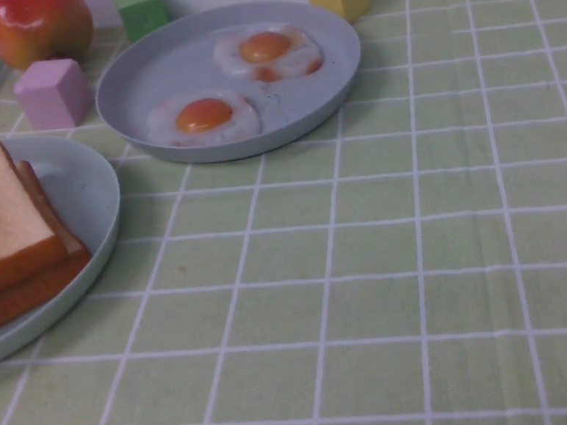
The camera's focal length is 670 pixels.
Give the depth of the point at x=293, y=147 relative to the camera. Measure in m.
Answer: 0.424 metres.
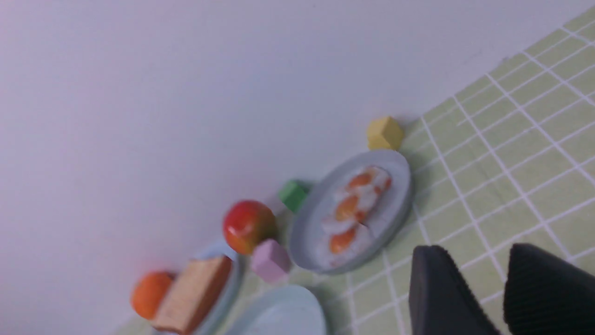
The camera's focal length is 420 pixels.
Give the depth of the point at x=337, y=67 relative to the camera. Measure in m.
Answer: 0.544 metres.
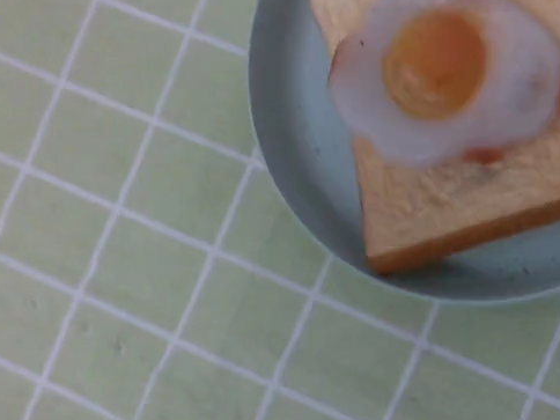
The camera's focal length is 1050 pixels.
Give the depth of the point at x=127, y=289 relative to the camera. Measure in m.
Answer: 0.452 metres.
